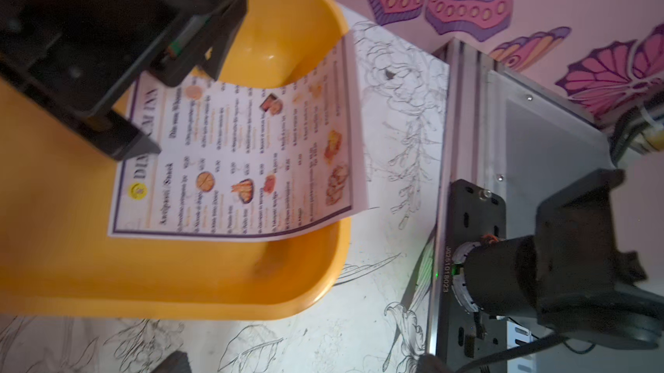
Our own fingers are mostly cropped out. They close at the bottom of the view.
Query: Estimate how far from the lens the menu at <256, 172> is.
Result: 23.2 cm
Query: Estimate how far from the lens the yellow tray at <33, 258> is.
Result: 17.3 cm
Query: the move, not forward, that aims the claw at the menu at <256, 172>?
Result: 4.3 cm left, 1.9 cm up
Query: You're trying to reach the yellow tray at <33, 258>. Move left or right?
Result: Left
